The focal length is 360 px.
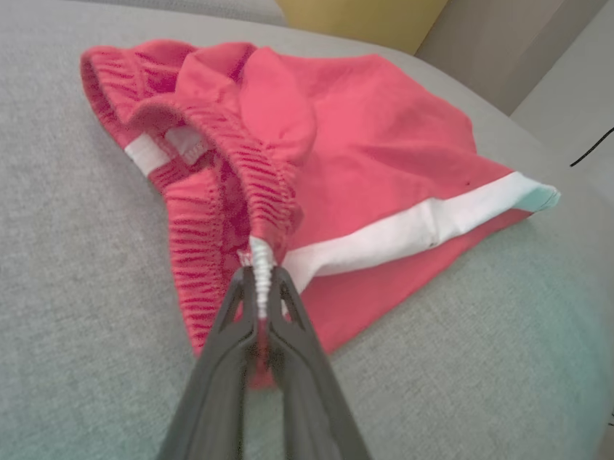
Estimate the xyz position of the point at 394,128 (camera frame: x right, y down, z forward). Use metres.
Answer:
(0.050, -0.058, 0.215)

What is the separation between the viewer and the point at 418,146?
20.7 cm

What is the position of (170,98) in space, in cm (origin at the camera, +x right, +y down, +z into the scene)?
(-4.8, -4.7, 12.3)

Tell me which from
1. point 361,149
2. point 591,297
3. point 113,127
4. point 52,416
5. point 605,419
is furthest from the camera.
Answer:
point 591,297

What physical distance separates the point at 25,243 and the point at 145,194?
0.163 feet

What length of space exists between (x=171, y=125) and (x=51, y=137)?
58 mm

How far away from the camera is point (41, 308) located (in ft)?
0.327

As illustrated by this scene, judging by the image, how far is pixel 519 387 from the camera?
0.196 meters

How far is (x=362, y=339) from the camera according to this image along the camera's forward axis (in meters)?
0.159

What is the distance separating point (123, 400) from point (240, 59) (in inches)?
6.32

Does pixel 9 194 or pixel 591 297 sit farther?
pixel 591 297

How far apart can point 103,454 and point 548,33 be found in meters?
0.965

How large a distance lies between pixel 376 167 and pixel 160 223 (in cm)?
10.7

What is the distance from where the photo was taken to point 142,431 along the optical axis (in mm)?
94

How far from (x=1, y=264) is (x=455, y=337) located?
203 millimetres

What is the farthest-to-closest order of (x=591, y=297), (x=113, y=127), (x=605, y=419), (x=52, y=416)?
(x=591, y=297) → (x=605, y=419) → (x=113, y=127) → (x=52, y=416)

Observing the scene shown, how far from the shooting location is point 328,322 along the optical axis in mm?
145

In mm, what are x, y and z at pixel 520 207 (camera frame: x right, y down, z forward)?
(143, -14, 258)

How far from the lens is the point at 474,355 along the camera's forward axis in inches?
7.56

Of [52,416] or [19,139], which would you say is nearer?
[52,416]

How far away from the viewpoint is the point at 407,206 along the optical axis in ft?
0.594

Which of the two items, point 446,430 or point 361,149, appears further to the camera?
point 361,149

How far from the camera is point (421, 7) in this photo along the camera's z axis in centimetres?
76.4
